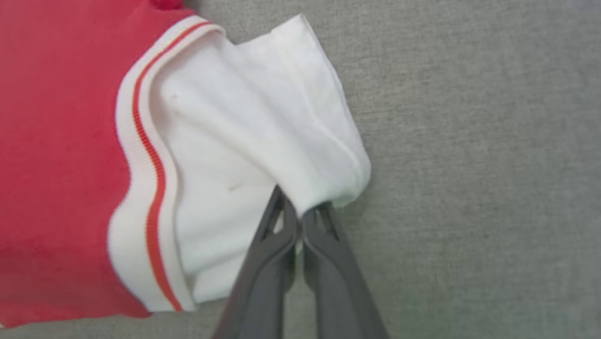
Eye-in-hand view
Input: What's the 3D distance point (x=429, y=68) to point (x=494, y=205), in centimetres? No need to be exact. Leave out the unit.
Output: 7
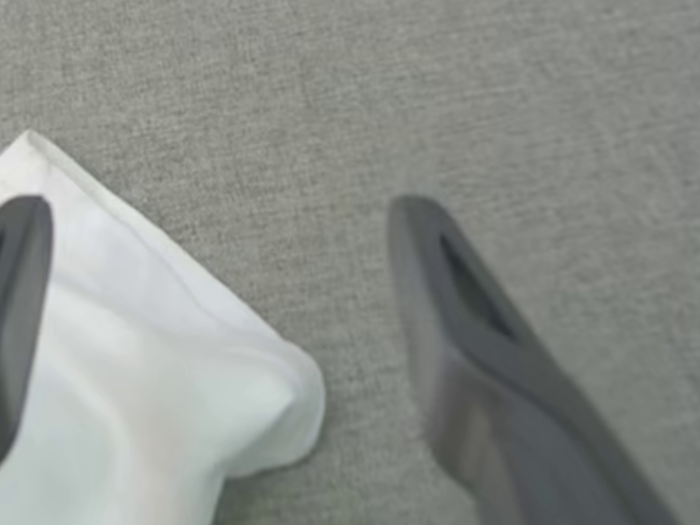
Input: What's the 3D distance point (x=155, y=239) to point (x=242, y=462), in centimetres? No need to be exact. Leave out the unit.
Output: 5
